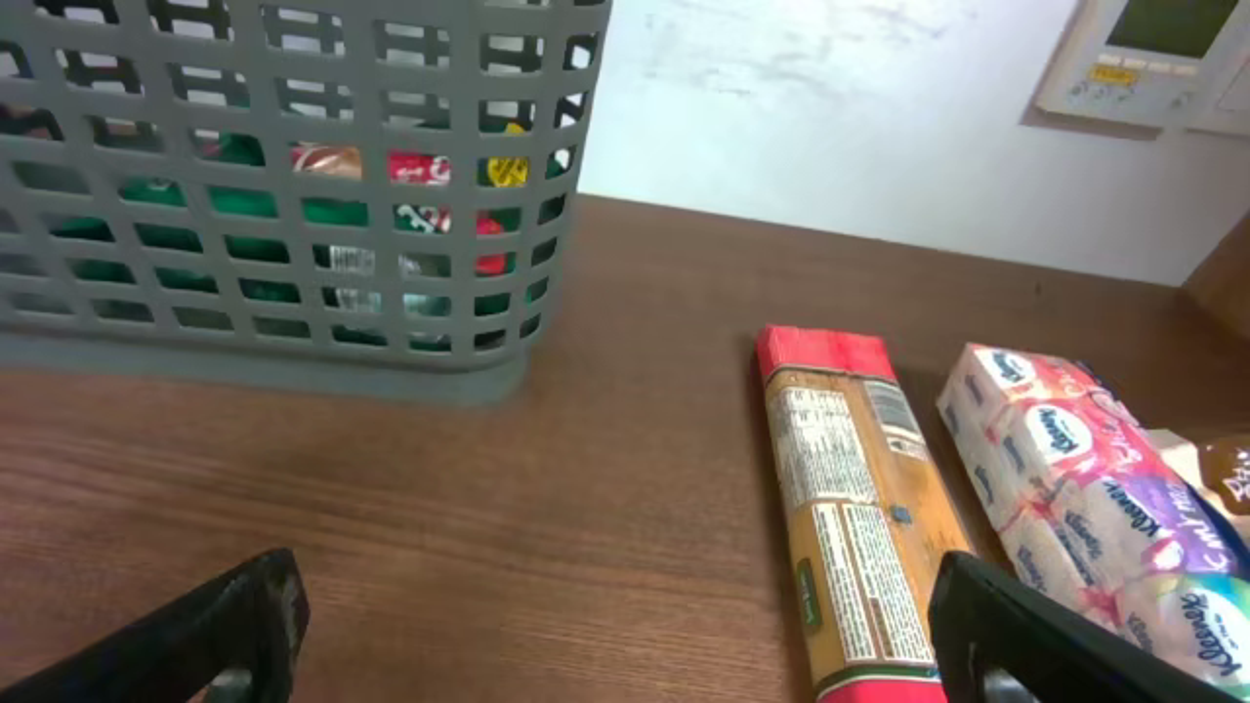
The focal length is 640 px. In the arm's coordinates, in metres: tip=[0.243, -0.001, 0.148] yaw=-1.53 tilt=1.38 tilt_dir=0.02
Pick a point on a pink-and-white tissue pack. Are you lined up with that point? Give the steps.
Pink-and-white tissue pack: at (1094, 510)
Where the gripper would land if it went straight down: below the picture
Error right in the picture ≈ 0.223 m
Error up in the picture ≈ 0.128 m
Picture right, in the arm's axes = (cos(yaw), sin(yaw)) = (cos(-1.53), sin(-1.53)) = (0.041, -0.999)
Picture up, in the arm's axes = (-sin(yaw), cos(yaw)) = (0.999, 0.041)
Move = error right × picture right + error up × picture up = 0.223 × (0.041, -0.999) + 0.128 × (0.999, 0.041) = (0.137, -0.218) m
Goal = tip + move = (0.243, -0.001) + (0.137, -0.218) = (0.380, -0.219) m
Length of the move = √(0.137² + (-0.218)²) = 0.257 m
Lined up (within 0.02 m)? 0.257 ≥ 0.02, so no
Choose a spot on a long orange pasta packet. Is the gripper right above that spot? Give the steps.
Long orange pasta packet: at (848, 510)
Where the gripper would land if it went straight down: below the picture
Error right in the picture ≈ 0.119 m
Error up in the picture ≈ 0.132 m
Picture right, in the arm's axes = (cos(yaw), sin(yaw)) = (cos(-1.53), sin(-1.53)) = (0.041, -0.999)
Picture up, in the arm's axes = (-sin(yaw), cos(yaw)) = (0.999, 0.041)
Move = error right × picture right + error up × picture up = 0.119 × (0.041, -0.999) + 0.132 × (0.999, 0.041) = (0.137, -0.113) m
Goal = tip + move = (0.243, -0.001) + (0.137, -0.113) = (0.380, -0.114) m
Length of the move = √(0.137² + (-0.113)²) = 0.178 m
Lined up (within 0.02 m)? 0.178 ≥ 0.02, so no
